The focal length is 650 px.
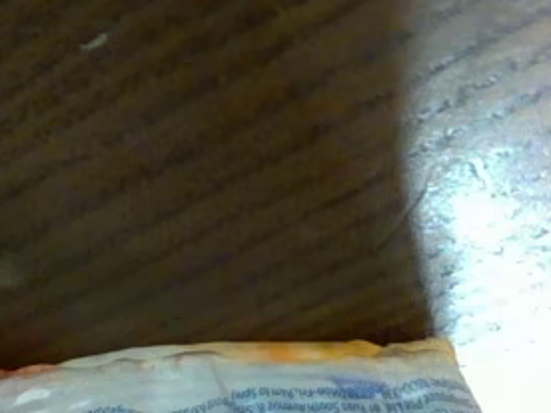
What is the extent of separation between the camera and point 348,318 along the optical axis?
9.0 cm

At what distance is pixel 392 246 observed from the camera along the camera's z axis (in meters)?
0.084

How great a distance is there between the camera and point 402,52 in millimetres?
71

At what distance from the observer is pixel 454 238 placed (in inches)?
3.35

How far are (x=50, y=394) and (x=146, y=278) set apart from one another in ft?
0.060

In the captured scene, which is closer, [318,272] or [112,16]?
[112,16]

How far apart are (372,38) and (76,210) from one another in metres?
0.038

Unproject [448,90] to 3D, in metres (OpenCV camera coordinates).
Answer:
(0.018, -0.012, 0.074)

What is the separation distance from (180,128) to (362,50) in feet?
0.068

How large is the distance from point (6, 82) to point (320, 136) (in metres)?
0.034

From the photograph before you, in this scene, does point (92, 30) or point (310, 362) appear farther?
point (310, 362)

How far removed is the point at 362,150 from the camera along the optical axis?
0.076m

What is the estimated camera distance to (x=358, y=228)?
8.2 centimetres

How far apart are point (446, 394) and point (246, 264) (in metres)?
0.028

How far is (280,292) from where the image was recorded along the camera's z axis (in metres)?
0.085

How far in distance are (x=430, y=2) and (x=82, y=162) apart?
1.57 inches

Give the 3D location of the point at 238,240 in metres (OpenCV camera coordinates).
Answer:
(-0.005, 0.004, 0.080)

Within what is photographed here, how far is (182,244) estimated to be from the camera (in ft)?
0.258

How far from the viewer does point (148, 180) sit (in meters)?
0.073

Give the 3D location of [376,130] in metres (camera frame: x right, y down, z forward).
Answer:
(0.011, -0.008, 0.075)
